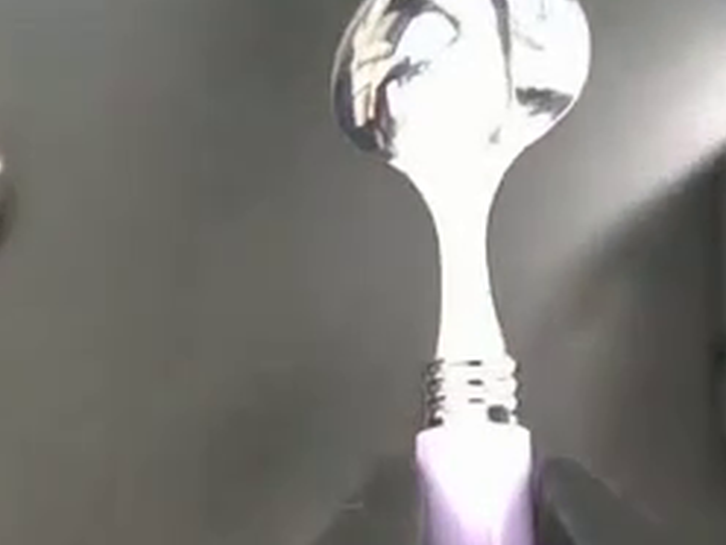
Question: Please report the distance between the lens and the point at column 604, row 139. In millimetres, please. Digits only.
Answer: 277

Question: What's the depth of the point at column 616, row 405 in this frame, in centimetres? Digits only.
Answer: 23.8

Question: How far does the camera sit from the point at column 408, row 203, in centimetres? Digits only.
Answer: 25.1

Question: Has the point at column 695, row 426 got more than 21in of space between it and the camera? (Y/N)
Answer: N

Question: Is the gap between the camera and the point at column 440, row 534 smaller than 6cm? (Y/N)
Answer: N

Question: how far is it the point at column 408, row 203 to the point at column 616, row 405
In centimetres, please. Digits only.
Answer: 7.4

